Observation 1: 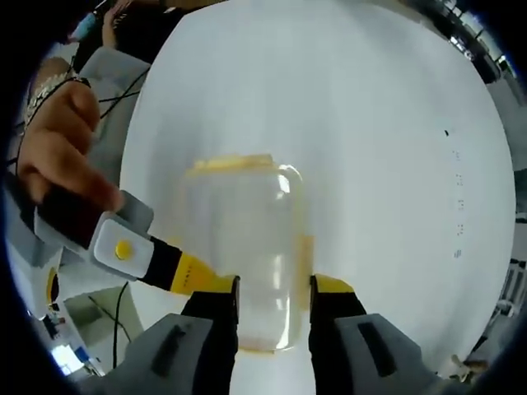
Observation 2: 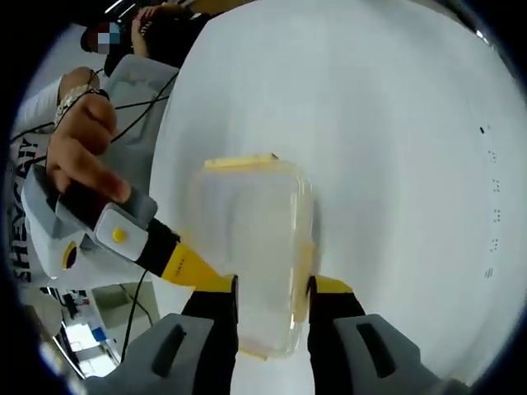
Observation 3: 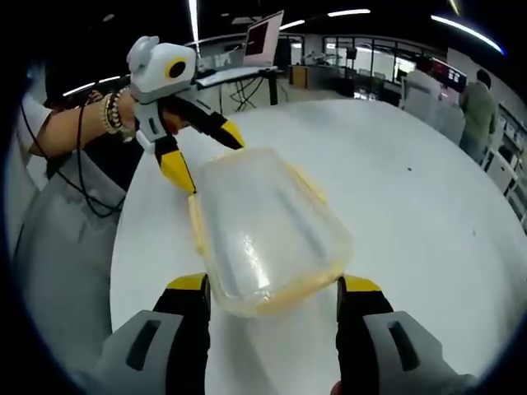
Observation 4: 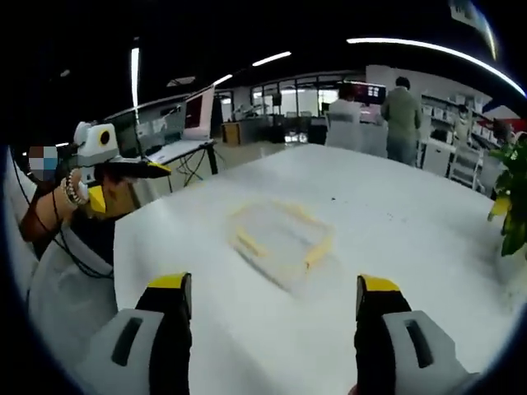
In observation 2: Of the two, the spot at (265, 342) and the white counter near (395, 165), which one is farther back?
The spot at (265, 342)
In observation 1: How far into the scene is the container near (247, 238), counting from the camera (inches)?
7.8 inches
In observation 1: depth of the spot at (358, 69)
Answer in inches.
7.4 inches
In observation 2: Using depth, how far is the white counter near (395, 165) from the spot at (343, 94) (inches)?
4.1 inches
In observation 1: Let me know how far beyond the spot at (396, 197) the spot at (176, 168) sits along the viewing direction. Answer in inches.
1.4 inches
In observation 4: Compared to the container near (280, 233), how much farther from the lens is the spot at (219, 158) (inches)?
136.8 inches
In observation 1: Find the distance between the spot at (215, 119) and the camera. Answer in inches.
8.3 inches
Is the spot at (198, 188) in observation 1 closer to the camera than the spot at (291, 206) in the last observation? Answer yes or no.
Yes
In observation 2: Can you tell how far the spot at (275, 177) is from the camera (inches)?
7.6 inches
